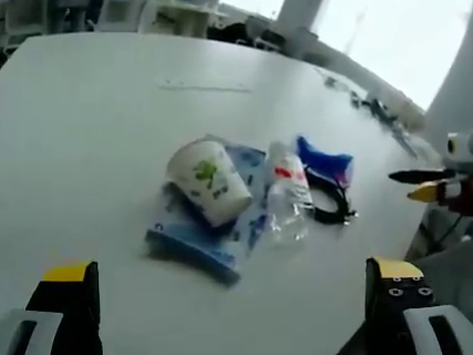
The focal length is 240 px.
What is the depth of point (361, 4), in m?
1.900
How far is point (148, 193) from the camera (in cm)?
27.9
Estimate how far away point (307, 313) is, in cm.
21.1
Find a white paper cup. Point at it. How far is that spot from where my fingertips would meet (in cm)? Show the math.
Where the fingertips would meet: pixel (220, 254), depth ≈ 12.4 cm
White paper cup: pixel (201, 168), depth ≈ 23.9 cm
Forward = object depth − fingertip depth = 23.9 − 12.4 = 11.5 cm
Right of the fingertips ≈ -2.2 cm
Down from the fingertips ≈ -4.6 cm
Total distance = √(forward² + right² + down²) = √(11.5² + (-2.2)² + (-4.6)²) = 12.6 cm
